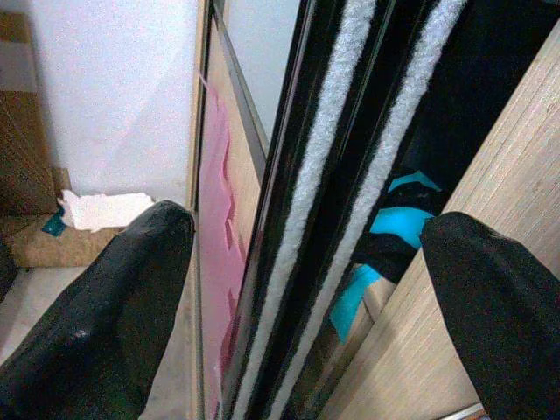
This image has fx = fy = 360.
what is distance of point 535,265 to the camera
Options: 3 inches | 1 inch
3 inches
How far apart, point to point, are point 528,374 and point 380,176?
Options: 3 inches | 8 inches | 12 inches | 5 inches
5 inches
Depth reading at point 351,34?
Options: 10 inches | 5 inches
5 inches
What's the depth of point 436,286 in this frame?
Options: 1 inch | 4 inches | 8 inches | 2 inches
4 inches
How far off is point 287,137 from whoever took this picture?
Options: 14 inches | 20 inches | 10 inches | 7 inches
7 inches
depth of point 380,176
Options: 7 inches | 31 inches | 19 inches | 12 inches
7 inches
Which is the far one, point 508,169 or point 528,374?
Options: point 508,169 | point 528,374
point 508,169
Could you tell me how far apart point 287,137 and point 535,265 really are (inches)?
5 inches
